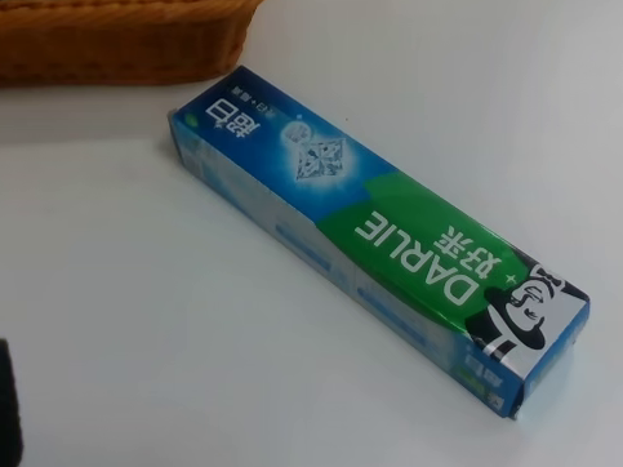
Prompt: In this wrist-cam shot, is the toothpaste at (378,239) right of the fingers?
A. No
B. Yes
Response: B.

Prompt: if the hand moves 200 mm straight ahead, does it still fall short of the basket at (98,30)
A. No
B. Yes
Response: B.

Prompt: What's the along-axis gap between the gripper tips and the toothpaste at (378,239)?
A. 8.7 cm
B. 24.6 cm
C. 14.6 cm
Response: B.

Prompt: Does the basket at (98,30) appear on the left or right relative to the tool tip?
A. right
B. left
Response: B.

